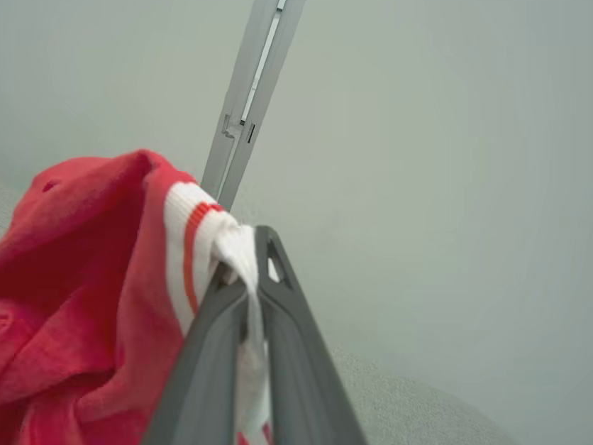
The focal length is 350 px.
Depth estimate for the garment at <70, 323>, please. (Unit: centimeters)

approximately 13.6 cm

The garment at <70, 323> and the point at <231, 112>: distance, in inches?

approximately 20.9 in

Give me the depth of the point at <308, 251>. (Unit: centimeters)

approximately 68.9 cm

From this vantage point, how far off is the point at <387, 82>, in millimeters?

approximately 564 mm

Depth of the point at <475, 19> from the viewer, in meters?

approximately 0.520 m

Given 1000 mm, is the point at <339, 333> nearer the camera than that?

yes

